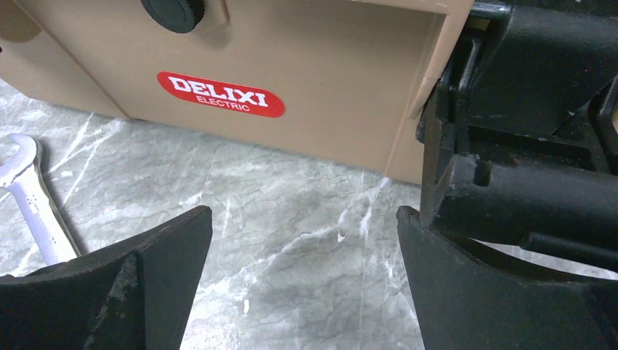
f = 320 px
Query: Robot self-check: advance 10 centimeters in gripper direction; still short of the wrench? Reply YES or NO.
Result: NO
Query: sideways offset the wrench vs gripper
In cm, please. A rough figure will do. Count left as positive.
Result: +21
